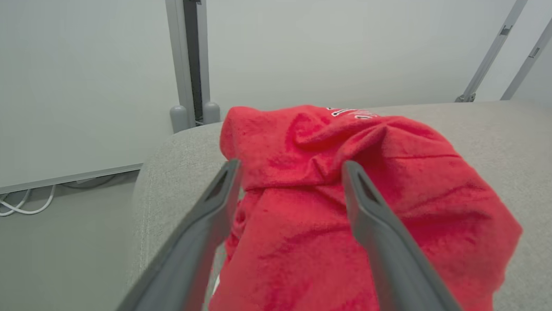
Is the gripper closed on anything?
No, its fingers are apart

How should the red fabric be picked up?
Pinch a fold and lift gently

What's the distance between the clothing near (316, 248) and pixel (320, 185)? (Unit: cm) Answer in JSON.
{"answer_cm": 3.9}

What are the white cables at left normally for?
Carrying power or data

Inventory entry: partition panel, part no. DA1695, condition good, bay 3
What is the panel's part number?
DA1695

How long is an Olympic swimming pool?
50 metres

